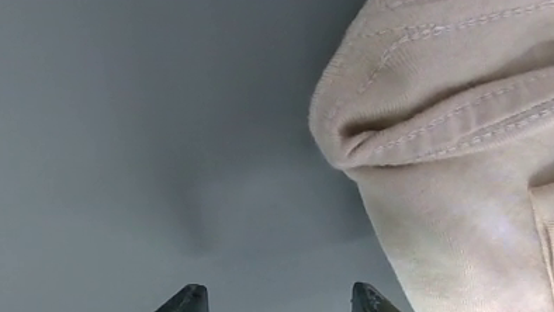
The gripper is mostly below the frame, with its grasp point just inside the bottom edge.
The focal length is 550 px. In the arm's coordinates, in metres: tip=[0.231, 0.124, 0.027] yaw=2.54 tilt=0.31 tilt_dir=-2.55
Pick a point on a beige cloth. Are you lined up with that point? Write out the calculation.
Beige cloth: at (515, 106)
Spot straight below the gripper: (270, 255)
Offset right in the image ≈ 0.055 m
Offset up in the image ≈ 0.052 m
Image right, in the arm's axes = (cos(yaw), sin(yaw)) = (cos(2.54), sin(2.54)) = (-0.824, 0.566)
Image up, in the arm's axes = (-sin(yaw), cos(yaw)) = (-0.566, -0.824)
Move = offset right × image right + offset up × image up = 0.055 × (-0.824, 0.566) + 0.052 × (-0.566, -0.824) = (-0.075, -0.012) m
New position = tip + move = (0.231, 0.124) + (-0.075, -0.012) = (0.156, 0.112) m
Distance to move = √((-0.075)² + (-0.012)²) = 0.076 m
Lined up (within 0.02 m)? 0.076 ≥ 0.02, so no
